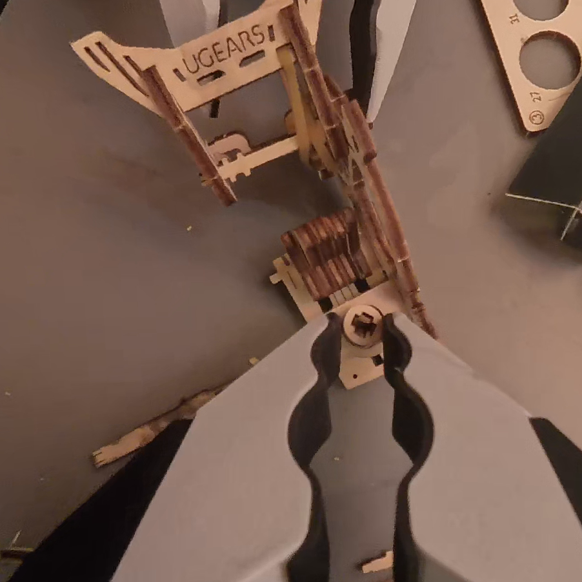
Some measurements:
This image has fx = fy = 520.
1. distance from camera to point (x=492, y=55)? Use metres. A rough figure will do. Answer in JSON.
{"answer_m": 0.19}
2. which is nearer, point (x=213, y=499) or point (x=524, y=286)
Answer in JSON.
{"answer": "point (x=213, y=499)"}
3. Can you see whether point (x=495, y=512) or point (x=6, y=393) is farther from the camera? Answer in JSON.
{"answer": "point (x=6, y=393)"}
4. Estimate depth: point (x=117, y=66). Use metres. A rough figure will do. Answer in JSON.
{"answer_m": 0.13}
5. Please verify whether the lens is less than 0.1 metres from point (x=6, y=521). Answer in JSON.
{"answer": false}
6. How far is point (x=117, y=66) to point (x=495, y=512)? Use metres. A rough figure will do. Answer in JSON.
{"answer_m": 0.12}
